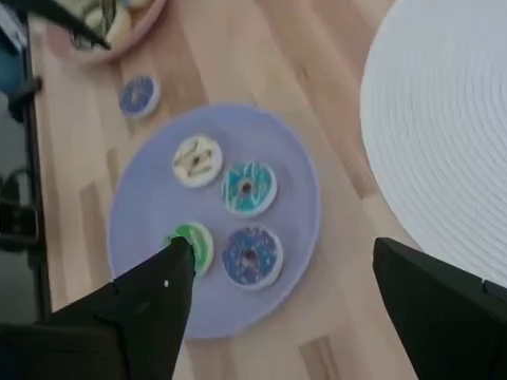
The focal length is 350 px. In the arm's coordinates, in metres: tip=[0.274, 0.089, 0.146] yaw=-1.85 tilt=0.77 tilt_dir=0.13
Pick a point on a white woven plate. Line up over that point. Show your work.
White woven plate: pixel (475, 86)
Where the gripper would land: (347, 283)
Offset right in the picture ≈ 0.106 m
Offset up in the picture ≈ 0.141 m
Picture right, in the arm's axes = (cos(yaw), sin(yaw)) = (cos(-1.85), sin(-1.85)) = (-0.276, -0.961)
Picture up, in the arm's axes = (-sin(yaw), cos(yaw)) = (0.961, -0.276)
Move = offset right × picture right + offset up × picture up = 0.106 × (-0.276, -0.961) + 0.141 × (0.961, -0.276) = (0.106, -0.141) m
Goal = tip + move = (0.274, 0.089) + (0.106, -0.141) = (0.380, -0.052) m
Length of the move = √(0.106² + (-0.141)²) = 0.176 m
Lined up to begin with (within 0.02 m)? 0.176 ≥ 0.02, so no
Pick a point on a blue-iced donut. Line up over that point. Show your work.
Blue-iced donut: pixel (252, 257)
Where the gripper would land: (347, 283)
Offset right in the picture ≈ -0.067 m
Offset up in the picture ≈ 0.020 m
Picture right, in the arm's axes = (cos(yaw), sin(yaw)) = (cos(-1.85), sin(-1.85)) = (-0.276, -0.961)
Picture up, in the arm's axes = (-sin(yaw), cos(yaw)) = (0.961, -0.276)
Move = offset right × picture right + offset up × picture up = -0.067 × (-0.276, -0.961) + 0.020 × (0.961, -0.276) = (0.038, 0.059) m
Goal = tip + move = (0.274, 0.089) + (0.038, 0.059) = (0.312, 0.148) m
Length of the move = √(0.038² + 0.059²) = 0.070 m
Lined up to begin with (within 0.02 m)? 0.070 ≥ 0.02, so no
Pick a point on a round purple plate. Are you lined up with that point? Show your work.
Round purple plate: pixel (156, 205)
Where the gripper would land: (347, 283)
Offset right in the picture ≈ -0.167 m
Offset up in the picture ≈ 0.075 m
Picture right, in the arm's axes = (cos(yaw), sin(yaw)) = (cos(-1.85), sin(-1.85)) = (-0.276, -0.961)
Picture up, in the arm's axes = (-sin(yaw), cos(yaw)) = (0.961, -0.276)
Move = offset right × picture right + offset up × picture up = -0.167 × (-0.276, -0.961) + 0.075 × (0.961, -0.276) = (0.118, 0.140) m
Goal = tip + move = (0.274, 0.089) + (0.118, 0.140) = (0.392, 0.229) m
Length of the move = √(0.118² + 0.140²) = 0.183 m
Lined up (within 0.02 m)? 0.183 ≥ 0.02, so no
